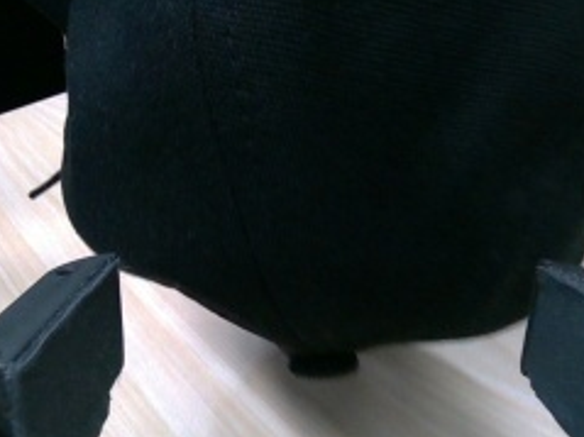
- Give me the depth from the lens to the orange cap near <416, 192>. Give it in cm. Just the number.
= Not found.
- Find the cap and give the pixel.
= <340, 135>
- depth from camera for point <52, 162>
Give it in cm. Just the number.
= 46.9
